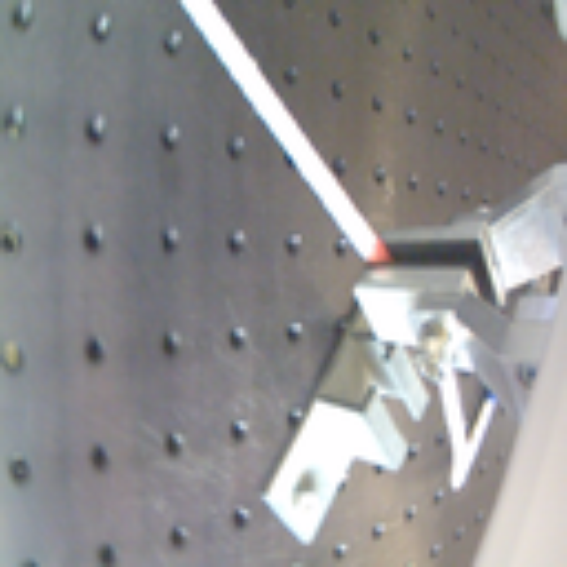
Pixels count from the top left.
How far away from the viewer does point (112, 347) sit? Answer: roughly 5.2 inches
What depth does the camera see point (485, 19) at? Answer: roughly 10.6 inches
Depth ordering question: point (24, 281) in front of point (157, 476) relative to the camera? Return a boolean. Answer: true
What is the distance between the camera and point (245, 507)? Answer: roughly 6.2 inches
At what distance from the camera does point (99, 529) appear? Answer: roughly 5.0 inches
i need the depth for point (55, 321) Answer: roughly 4.8 inches
